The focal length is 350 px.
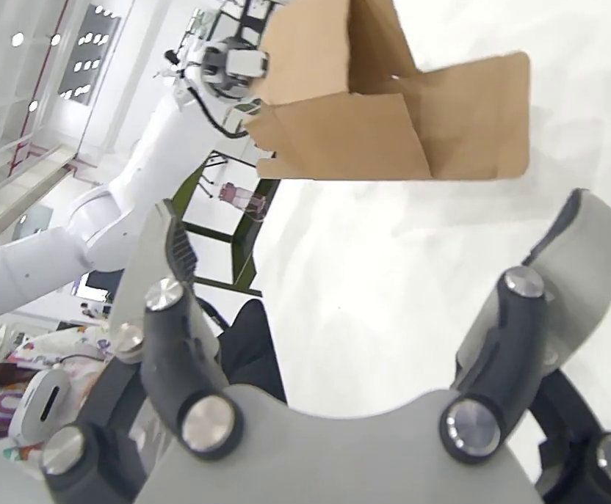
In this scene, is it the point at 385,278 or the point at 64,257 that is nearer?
the point at 385,278

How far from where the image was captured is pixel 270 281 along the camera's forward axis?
713mm

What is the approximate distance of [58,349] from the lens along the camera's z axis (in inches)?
40.01

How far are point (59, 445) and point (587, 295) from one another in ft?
0.372

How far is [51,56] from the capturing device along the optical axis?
5648mm

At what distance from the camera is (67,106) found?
5956 millimetres

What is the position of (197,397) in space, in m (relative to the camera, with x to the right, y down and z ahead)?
(-0.019, 0.026, 0.071)

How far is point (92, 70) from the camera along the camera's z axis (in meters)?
5.800

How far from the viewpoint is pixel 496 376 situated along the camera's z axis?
6.6 cm

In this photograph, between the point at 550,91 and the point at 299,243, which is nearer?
the point at 550,91

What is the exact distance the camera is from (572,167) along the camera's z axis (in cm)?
21.2

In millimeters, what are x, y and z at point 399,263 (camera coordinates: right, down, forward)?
(98, 11, 373)

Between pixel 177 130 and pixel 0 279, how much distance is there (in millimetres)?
328

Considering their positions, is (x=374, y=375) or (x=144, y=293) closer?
(x=144, y=293)

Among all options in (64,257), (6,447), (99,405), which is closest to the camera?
(99,405)

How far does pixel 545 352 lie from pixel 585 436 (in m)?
0.024

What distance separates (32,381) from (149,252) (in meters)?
1.020

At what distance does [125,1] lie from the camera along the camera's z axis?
5.491 meters

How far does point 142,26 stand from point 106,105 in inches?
56.36

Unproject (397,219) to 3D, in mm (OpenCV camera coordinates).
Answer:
(102, -37, 391)

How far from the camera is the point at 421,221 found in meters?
0.353

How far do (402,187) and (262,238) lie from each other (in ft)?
1.612

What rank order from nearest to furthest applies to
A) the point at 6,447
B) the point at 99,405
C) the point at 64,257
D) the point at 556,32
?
the point at 99,405
the point at 556,32
the point at 64,257
the point at 6,447
